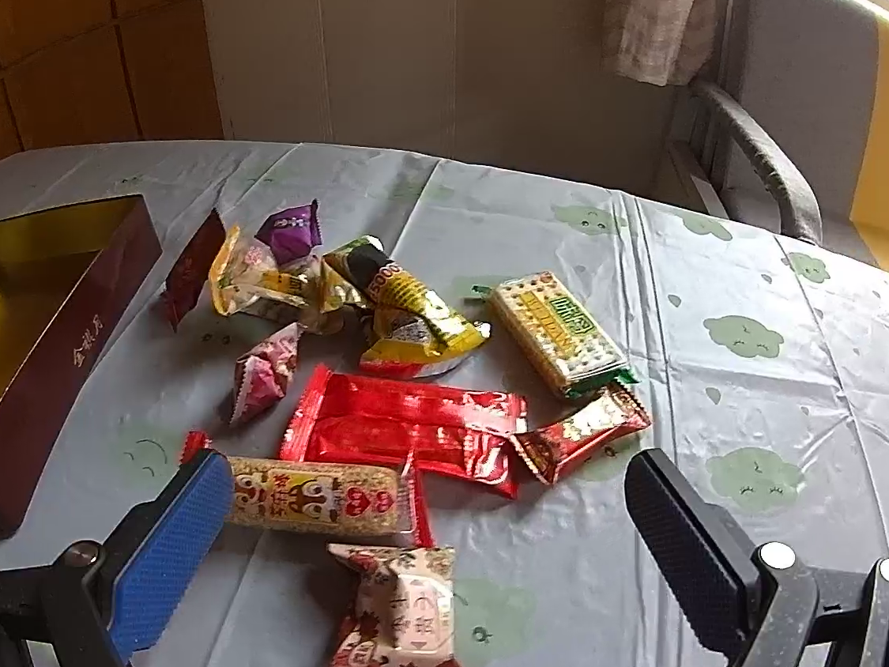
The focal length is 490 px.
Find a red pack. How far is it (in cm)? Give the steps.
Pixel: (453, 431)
Edges: (296, 409), (510, 445)
Size in the image = sqrt((510 - 296)^2 + (445 - 409)^2) = 217 px
Actual size ≈ 10.8 cm
Distance from the camera = focal length * actual size / size in the image = 490 * 10.8 / 217 = 24.4 cm
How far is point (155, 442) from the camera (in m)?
0.23
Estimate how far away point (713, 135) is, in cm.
95.3
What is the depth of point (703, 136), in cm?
101.1
